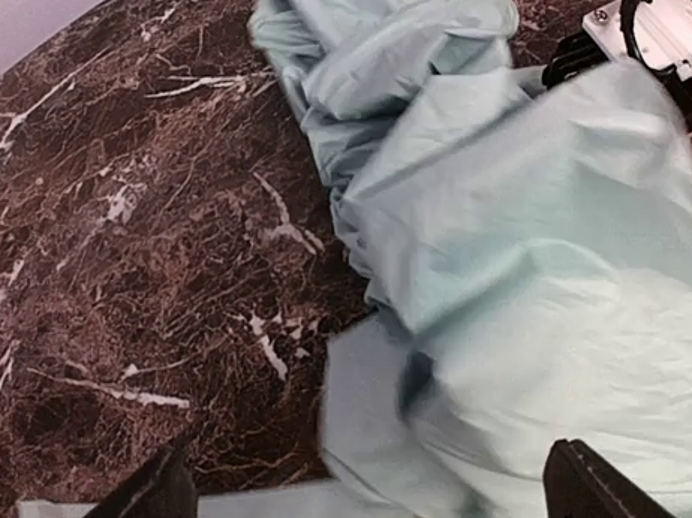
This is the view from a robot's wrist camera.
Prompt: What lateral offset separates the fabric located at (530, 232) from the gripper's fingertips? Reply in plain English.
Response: The lateral offset of the fabric located at (530, 232) from the gripper fingertips is 52mm right.

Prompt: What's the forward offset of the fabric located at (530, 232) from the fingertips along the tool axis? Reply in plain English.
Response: Moving straight along its axis, the tool tip reaches the level of the fabric located at (530, 232) after 79mm.

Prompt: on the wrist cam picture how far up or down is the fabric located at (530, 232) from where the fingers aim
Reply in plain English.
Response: In the gripper frame, the fabric located at (530, 232)'s up/down displacement from the approach line is 14mm up.

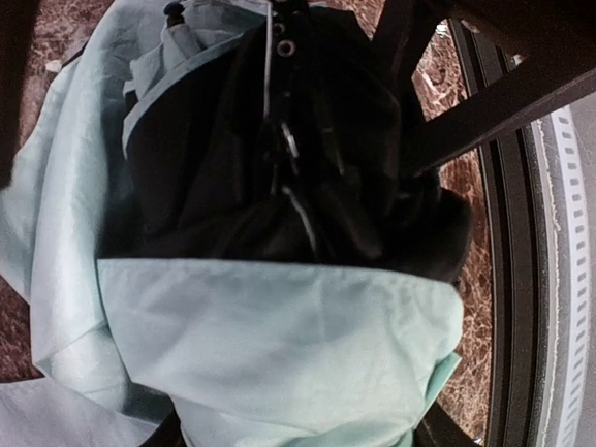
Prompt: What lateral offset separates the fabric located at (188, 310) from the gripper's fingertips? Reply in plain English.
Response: The lateral offset of the fabric located at (188, 310) from the gripper fingertips is 18mm left.

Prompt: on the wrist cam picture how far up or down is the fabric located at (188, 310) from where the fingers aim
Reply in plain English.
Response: In the gripper frame, the fabric located at (188, 310)'s up/down displacement from the approach line is 53mm up.

